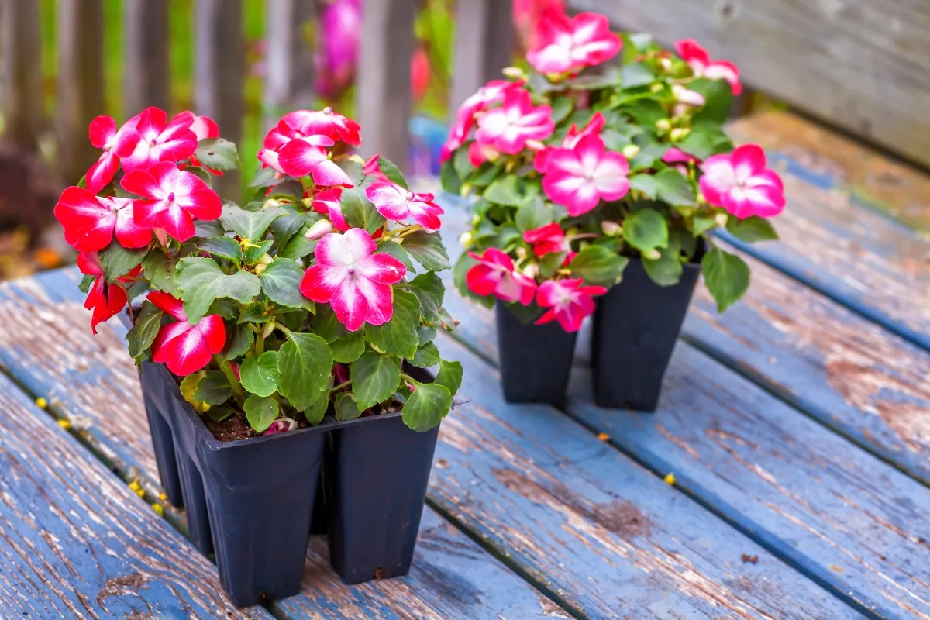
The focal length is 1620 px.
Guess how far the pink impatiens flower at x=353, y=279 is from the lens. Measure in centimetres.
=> about 60.4 centimetres
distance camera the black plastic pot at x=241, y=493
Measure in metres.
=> about 0.627 metres
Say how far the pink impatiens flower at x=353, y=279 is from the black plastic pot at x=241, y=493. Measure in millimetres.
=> about 97 millimetres
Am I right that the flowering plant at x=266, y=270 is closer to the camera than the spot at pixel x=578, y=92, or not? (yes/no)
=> yes
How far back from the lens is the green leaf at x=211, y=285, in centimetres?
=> about 59.0 centimetres
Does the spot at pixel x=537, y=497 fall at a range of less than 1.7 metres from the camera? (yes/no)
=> yes
